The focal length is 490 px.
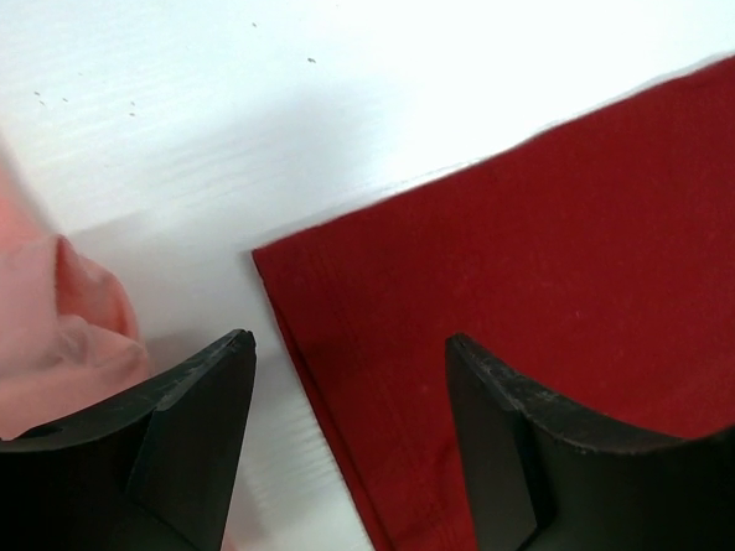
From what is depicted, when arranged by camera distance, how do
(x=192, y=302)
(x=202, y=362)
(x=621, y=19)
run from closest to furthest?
(x=202, y=362) → (x=192, y=302) → (x=621, y=19)

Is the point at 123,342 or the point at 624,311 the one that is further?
the point at 624,311

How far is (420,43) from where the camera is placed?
0.602 feet

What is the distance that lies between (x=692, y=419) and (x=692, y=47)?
6.69 inches

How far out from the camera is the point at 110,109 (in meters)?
0.159

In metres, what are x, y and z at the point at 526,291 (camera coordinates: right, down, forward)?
(0.065, 0.007, 0.199)

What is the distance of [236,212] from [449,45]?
10.3 cm

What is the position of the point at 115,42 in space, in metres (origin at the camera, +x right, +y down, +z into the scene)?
(-0.082, -0.076, 0.158)

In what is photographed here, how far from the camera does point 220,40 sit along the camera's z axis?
6.53 inches

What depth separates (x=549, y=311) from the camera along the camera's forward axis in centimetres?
20.3

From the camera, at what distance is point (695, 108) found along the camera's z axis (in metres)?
0.215

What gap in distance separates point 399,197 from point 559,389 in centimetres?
10.8

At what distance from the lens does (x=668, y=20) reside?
0.689ft

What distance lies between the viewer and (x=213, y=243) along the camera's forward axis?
0.169 metres

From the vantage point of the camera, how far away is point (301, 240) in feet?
0.578

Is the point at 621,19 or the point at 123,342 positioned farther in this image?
the point at 621,19

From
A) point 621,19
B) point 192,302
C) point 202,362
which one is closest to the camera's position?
point 202,362

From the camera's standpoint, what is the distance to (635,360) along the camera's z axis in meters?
0.215

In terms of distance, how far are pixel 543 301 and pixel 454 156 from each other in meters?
0.071

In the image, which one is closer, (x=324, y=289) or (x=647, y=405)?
(x=324, y=289)

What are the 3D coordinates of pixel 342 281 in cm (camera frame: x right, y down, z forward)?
(-0.9, 0.2, 18.1)

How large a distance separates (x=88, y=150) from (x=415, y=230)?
115 mm

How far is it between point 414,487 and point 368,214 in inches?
4.33
